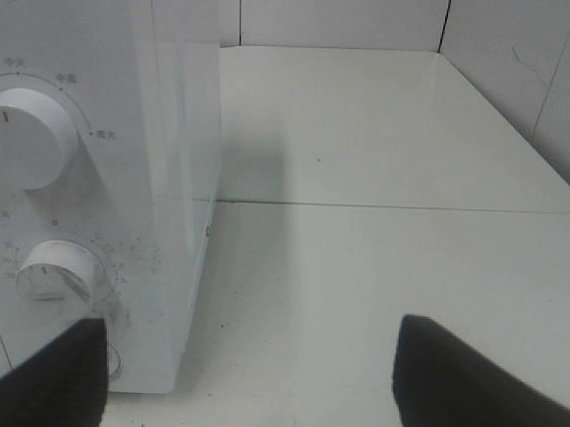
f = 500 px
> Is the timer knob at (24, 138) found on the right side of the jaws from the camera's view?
nope
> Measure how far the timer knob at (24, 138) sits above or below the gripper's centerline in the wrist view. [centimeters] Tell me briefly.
Jog 3.3 centimeters up.
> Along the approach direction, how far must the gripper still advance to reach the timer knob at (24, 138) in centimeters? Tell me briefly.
Something like 9.3 centimeters.
